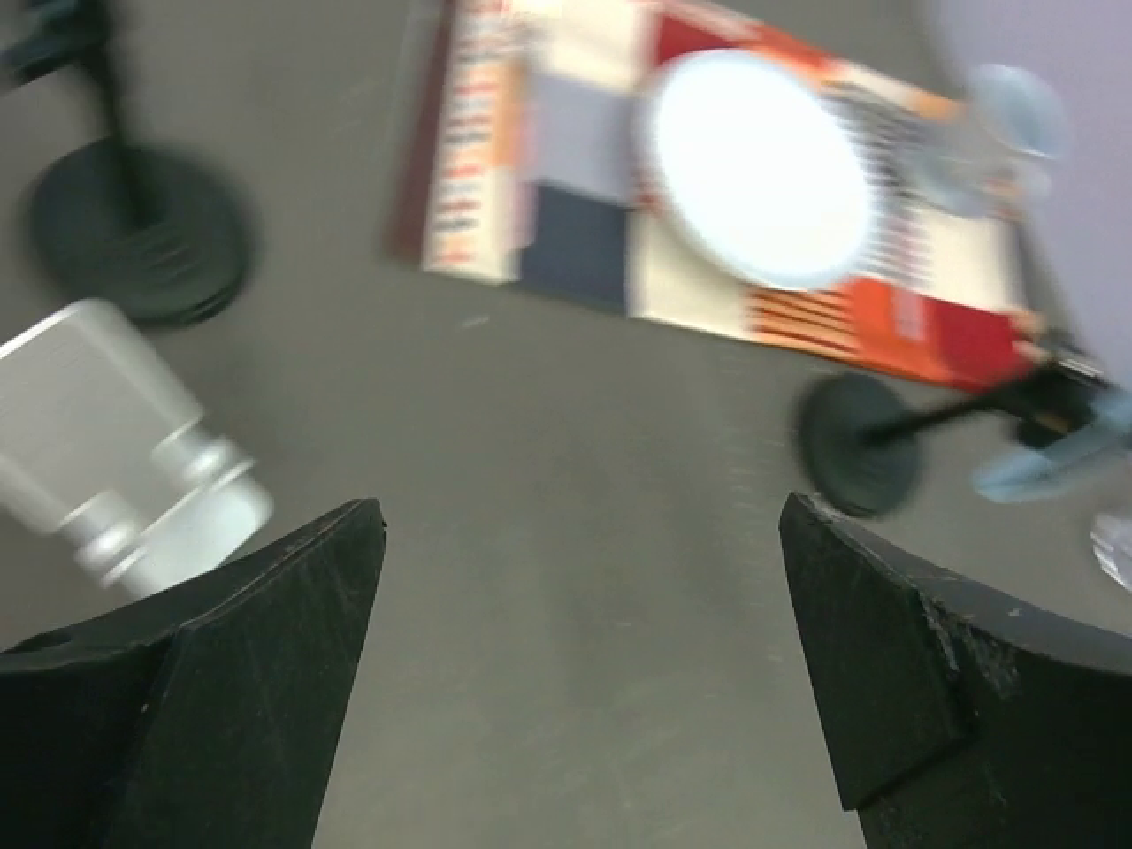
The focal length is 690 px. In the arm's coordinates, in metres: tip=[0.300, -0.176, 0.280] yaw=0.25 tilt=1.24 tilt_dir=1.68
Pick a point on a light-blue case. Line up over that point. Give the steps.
Light-blue case: at (1062, 444)
Spot straight below the gripper: (412, 611)
Offset right in the picture ≈ 0.297 m
Offset up in the picture ≈ 0.076 m
Picture right, in the arm's axes = (cos(yaw), sin(yaw)) = (cos(0.25), sin(0.25)) = (0.969, 0.247)
Picture up, in the arm's axes = (-sin(yaw), cos(yaw)) = (-0.247, 0.969)
Move = offset right · picture right + offset up · picture up = 0.297 · (0.969, 0.247) + 0.076 · (-0.247, 0.969) = (0.269, 0.147) m
New position = tip + move = (0.300, -0.176) + (0.269, 0.147) = (0.569, -0.029) m
Length of the move = √(0.269² + 0.147²) = 0.307 m
Lined up to begin with (within 0.02 m)? 0.307 ≥ 0.02, so no
